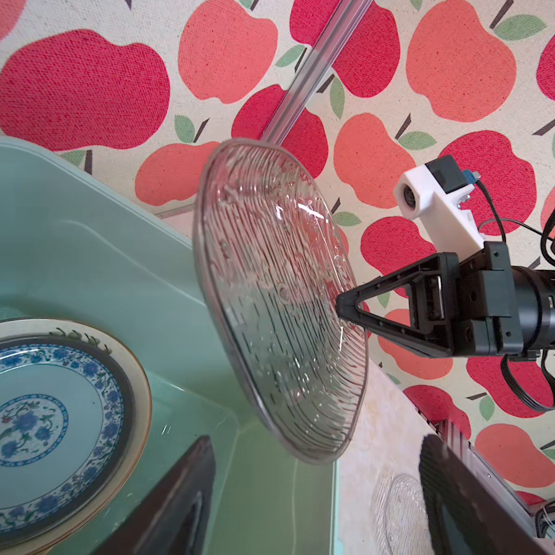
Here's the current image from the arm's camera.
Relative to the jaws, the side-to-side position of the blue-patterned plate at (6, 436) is 25 centimeters left.
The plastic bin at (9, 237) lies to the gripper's left.
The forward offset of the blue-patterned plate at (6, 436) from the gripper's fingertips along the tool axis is 11 centimeters.
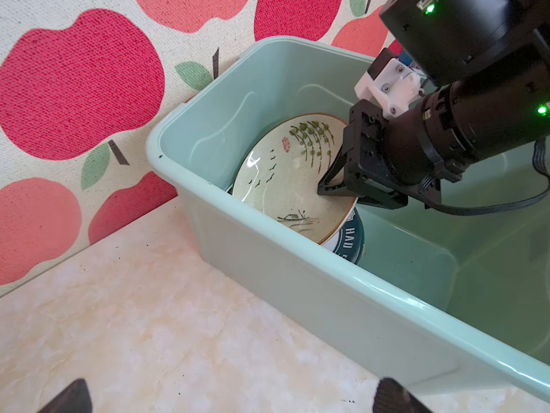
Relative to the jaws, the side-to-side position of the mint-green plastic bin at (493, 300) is 27 centimeters right.
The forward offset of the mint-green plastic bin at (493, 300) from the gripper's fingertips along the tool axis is 17 centimeters.
